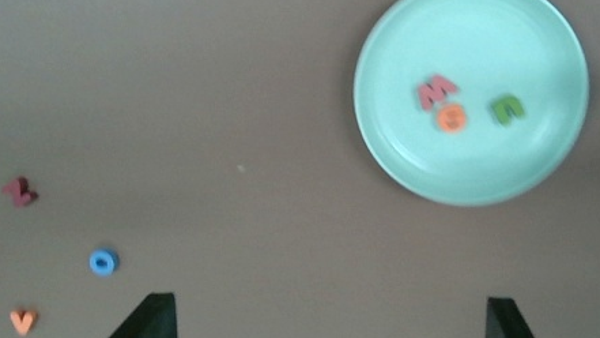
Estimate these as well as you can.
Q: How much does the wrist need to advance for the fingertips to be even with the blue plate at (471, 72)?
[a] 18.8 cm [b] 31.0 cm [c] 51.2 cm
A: b
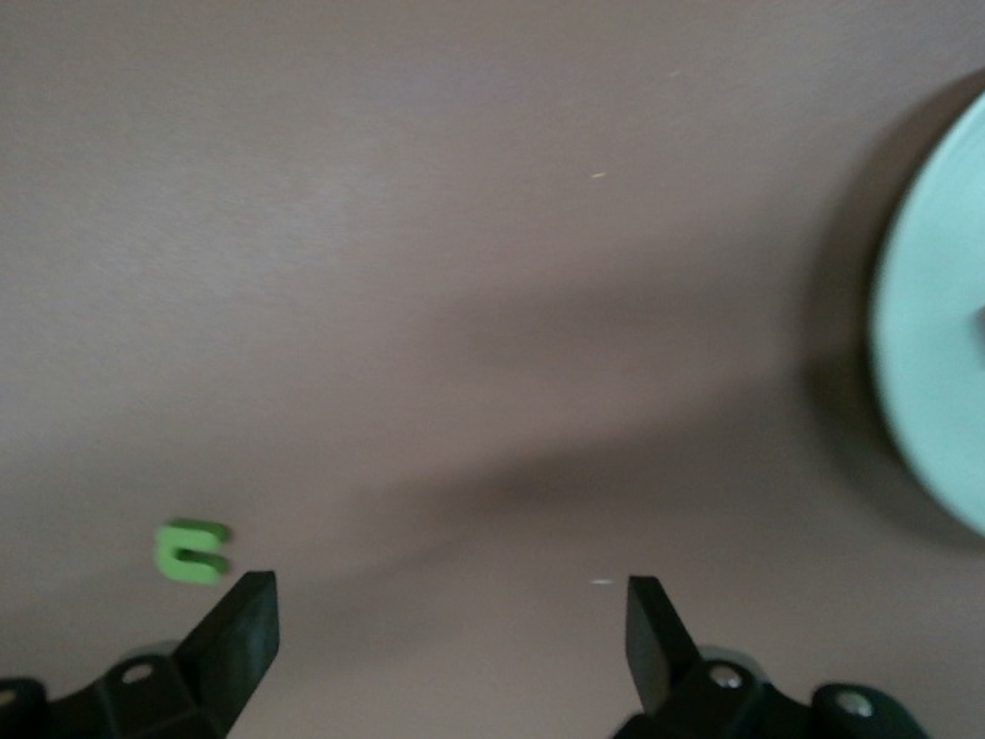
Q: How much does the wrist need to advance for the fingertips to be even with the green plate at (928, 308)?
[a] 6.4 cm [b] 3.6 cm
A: a
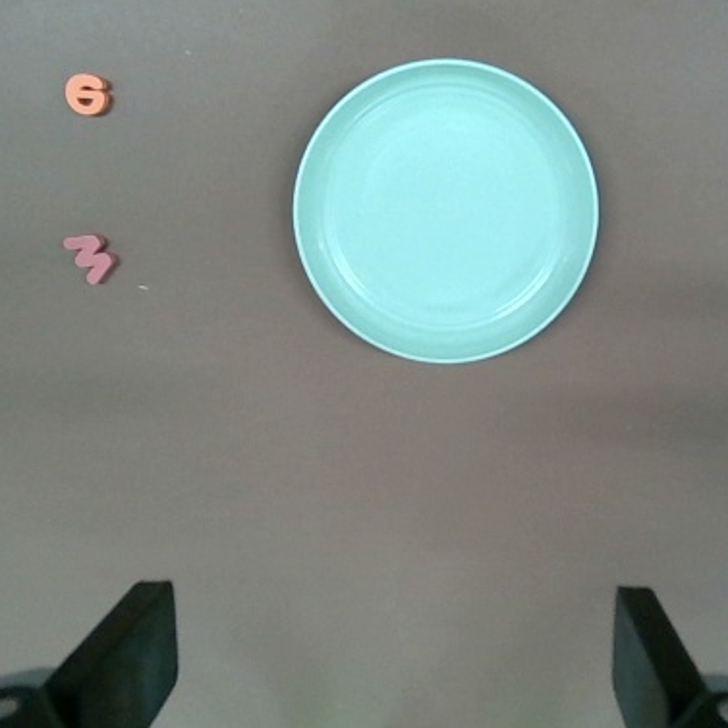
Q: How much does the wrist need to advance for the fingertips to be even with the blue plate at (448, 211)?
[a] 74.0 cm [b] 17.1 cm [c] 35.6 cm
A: c
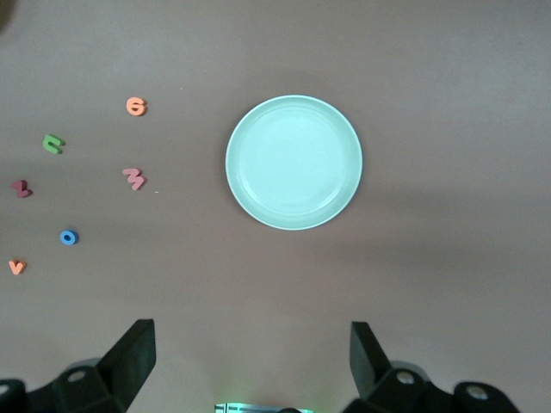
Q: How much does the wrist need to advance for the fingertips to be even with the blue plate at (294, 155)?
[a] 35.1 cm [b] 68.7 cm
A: a
